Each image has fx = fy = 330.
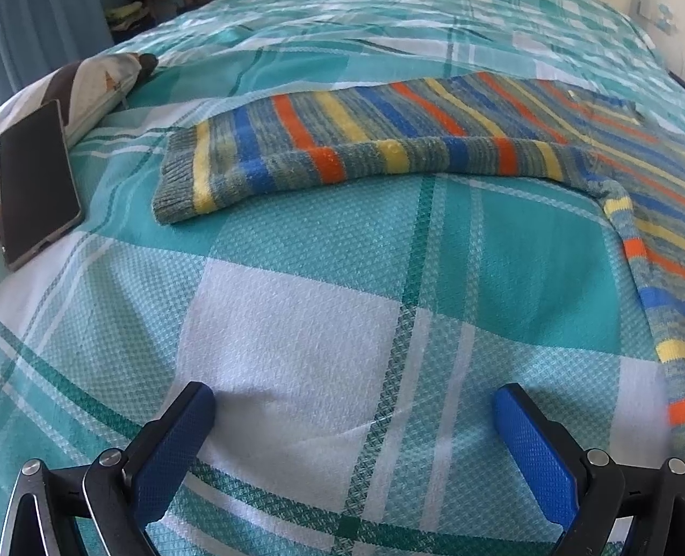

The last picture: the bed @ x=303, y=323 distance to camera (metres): 0.10
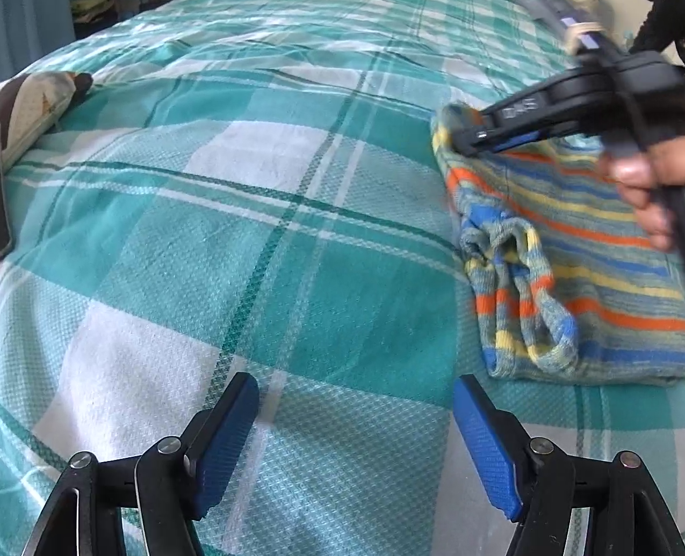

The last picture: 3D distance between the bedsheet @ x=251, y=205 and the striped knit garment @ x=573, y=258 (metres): 0.20
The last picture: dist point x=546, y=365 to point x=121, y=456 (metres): 0.18
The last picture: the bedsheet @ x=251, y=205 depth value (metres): 0.17
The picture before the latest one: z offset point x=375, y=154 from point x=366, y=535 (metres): 0.07
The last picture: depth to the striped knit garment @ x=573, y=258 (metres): 0.18
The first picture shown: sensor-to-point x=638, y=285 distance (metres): 0.10
